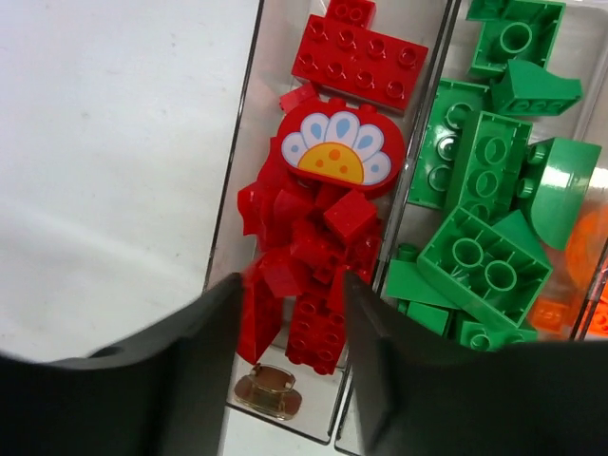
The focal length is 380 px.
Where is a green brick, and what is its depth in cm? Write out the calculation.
Location: (459, 99)
Edge pixels: (433, 207), (467, 83)
Size in pixels = √((467 − 433)² + (207 − 83)²) = 129 px
Physical size ≈ 6.3 cm
Distance = focal length × physical size / size in pixels = 380 × 6.3 / 129 = 18.6 cm
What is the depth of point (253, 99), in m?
0.226
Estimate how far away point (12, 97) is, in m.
0.267
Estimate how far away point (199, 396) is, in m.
0.075
